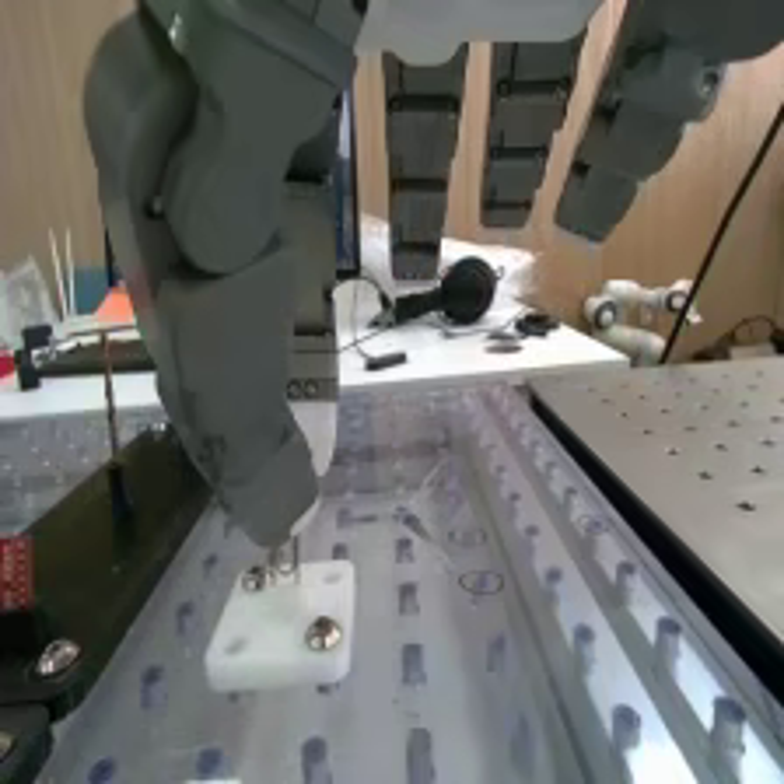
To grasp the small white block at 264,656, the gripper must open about 4.0 centimeters.
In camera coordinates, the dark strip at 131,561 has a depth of 17.2 centimeters.
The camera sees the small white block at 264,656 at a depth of 13.1 centimeters.
